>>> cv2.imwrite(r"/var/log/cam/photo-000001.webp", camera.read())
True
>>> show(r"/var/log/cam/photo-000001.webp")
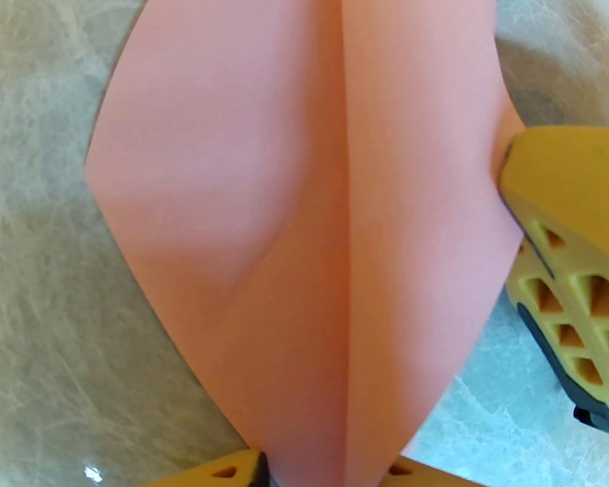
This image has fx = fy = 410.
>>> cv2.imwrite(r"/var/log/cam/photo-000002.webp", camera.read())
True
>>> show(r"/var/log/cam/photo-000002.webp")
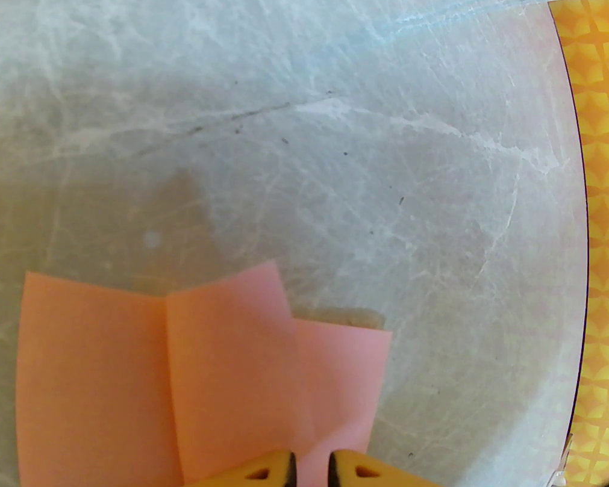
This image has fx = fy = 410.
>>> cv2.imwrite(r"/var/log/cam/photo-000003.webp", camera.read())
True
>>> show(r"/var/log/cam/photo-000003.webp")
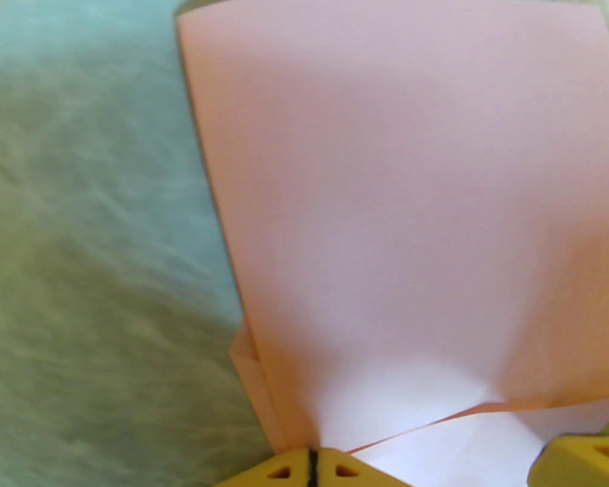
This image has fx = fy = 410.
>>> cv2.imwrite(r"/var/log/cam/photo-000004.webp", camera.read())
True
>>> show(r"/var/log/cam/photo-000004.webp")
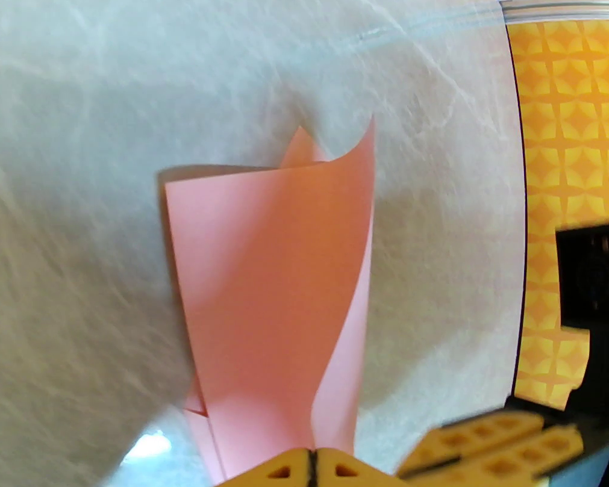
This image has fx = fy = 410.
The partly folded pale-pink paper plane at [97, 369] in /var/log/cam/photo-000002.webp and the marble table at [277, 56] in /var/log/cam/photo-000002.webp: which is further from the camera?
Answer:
The marble table.
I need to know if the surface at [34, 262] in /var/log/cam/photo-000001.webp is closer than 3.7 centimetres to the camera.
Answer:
No.
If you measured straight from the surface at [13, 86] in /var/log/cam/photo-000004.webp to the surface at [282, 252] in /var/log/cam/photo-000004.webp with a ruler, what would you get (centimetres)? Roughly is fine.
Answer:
9 centimetres.
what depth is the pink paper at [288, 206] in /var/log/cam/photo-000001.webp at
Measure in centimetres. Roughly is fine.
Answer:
9 centimetres.
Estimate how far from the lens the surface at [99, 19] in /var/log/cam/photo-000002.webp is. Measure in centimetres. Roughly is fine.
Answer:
6 centimetres.
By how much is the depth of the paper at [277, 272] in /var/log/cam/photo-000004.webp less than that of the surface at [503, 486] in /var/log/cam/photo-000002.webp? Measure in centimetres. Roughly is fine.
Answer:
11 centimetres.
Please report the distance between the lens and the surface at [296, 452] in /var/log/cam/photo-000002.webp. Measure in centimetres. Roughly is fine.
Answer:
10 centimetres.
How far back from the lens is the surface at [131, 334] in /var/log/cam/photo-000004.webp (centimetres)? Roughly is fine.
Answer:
9 centimetres.
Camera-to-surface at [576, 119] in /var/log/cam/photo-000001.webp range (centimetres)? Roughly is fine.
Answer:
13 centimetres.
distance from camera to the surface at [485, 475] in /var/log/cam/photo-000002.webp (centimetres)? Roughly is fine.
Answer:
20 centimetres.
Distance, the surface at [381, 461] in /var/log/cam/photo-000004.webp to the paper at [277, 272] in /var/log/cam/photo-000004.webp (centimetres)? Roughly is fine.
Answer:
14 centimetres.
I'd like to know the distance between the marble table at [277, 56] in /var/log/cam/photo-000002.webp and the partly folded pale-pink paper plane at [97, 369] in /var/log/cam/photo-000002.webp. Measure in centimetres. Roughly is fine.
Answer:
8 centimetres.
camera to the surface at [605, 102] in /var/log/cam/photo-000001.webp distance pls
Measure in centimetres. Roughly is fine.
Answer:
13 centimetres.
